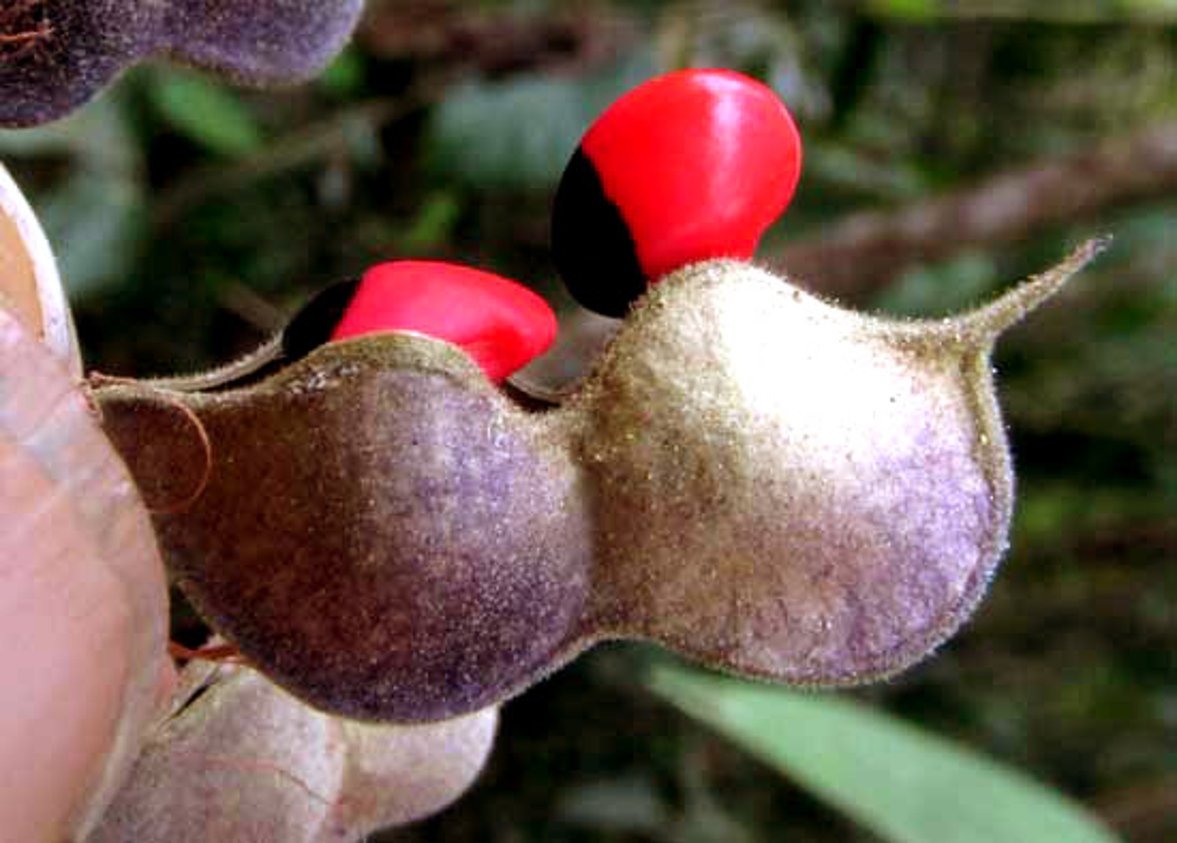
- So how far away from us is pixel (583, 414) in this picture?
- 0.06 metres.
- From the viewpoint of this shot, is the pointed pod tip under 0.03 metres away?
- Nope.
- For this image, is the red seed at pixel (673, 182) less than 0.029 metres away from the camera?
- Nope.
- Depth to the purple seed pod at pixel (589, 499), please.
- 0.06 metres.
- What is the true 3D distance from the pointed pod tip at pixel (1026, 296) to the purple seed pod at pixel (589, 499)?
- 0.01 metres.
